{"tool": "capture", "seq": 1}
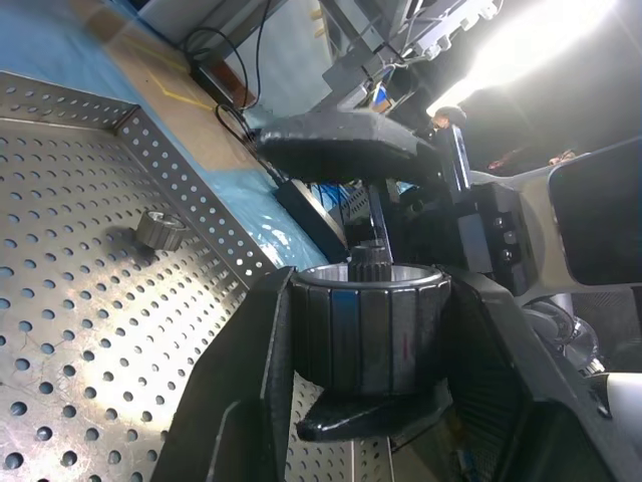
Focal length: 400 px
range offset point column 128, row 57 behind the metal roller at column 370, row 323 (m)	0.524
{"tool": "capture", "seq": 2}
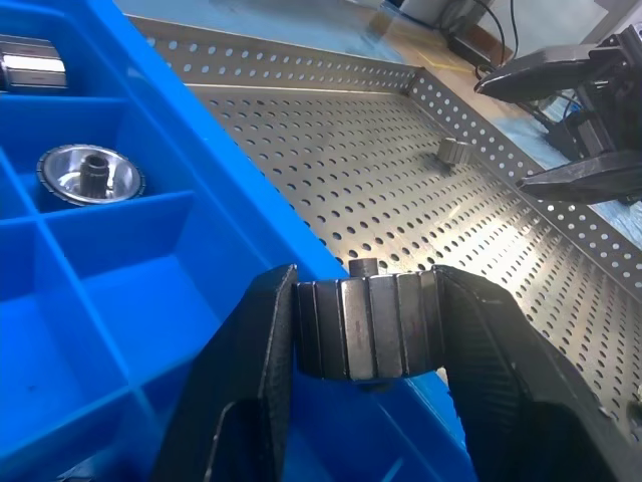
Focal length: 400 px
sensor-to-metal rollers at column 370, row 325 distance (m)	0.078
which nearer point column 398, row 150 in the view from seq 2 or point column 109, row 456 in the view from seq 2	point column 109, row 456 in the view from seq 2
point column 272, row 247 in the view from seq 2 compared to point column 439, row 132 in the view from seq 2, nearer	point column 272, row 247 in the view from seq 2
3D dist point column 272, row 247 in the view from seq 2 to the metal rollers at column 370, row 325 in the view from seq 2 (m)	0.053
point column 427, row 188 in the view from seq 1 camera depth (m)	0.136
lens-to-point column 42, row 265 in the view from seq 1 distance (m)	0.213
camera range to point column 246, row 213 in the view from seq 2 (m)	0.127
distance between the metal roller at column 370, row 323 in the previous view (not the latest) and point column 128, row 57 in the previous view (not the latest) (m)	0.674
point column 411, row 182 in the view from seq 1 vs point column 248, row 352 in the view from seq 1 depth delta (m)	0.071
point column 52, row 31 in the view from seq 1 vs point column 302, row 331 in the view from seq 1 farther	point column 52, row 31 in the view from seq 1
